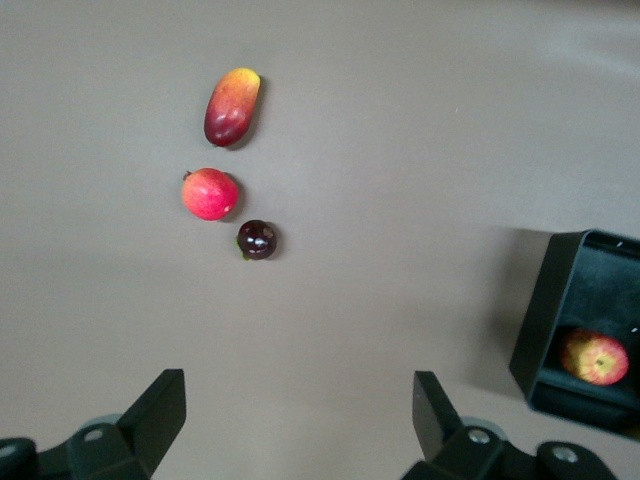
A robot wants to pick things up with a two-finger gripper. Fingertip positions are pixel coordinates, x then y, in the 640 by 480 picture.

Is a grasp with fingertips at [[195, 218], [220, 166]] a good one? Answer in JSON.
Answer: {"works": true}

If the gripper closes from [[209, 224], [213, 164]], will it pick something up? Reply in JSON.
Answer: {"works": true}

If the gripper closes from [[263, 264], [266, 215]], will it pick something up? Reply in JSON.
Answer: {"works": true}

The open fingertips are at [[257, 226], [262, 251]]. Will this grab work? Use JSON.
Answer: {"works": false, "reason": "too_narrow"}

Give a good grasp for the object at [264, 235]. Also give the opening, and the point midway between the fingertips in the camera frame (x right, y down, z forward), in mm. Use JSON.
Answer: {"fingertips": [[253, 213], [266, 264]], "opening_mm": 80, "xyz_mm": [-98, -8, 597]}

